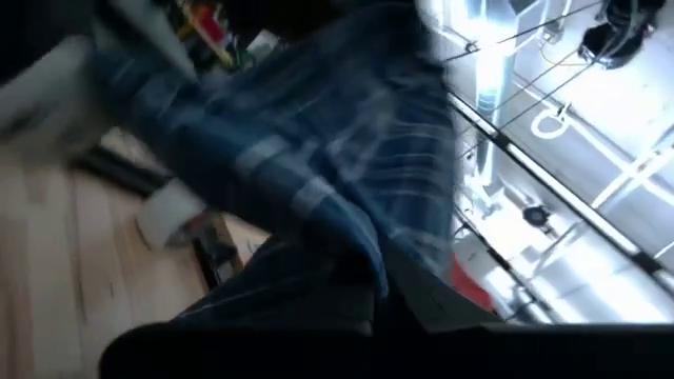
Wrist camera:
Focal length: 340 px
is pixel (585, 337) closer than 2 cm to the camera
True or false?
False

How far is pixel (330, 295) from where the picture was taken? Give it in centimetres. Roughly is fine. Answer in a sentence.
It's 7 cm away.

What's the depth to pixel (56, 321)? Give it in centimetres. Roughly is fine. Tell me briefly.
32 cm from the camera.

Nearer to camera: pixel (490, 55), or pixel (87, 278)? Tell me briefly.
Should be pixel (87, 278).

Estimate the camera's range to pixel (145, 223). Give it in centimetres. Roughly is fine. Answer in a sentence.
The camera is 52 cm from pixel (145, 223).

